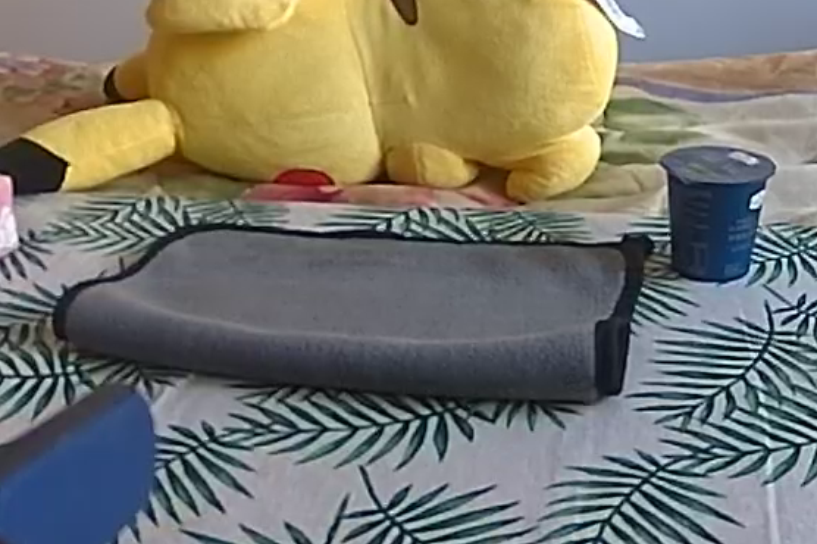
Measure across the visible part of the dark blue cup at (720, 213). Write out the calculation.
Actual size ≈ 5.3 cm
Edge pixels: (669, 213), (760, 213)
Size in the image = 760 - 669 = 91 px
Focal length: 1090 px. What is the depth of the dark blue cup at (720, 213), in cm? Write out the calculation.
Distance = focal length * actual size / size in the image = 1090 * 5.3 / 91 = 63.5 cm
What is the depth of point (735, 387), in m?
0.51
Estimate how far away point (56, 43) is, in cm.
199.3
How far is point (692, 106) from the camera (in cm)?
101.7
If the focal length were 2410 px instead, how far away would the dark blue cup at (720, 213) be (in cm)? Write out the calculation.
Distance = focal length * actual size / size in the image = 2410 * 5.3 / 91 = 140.4 cm
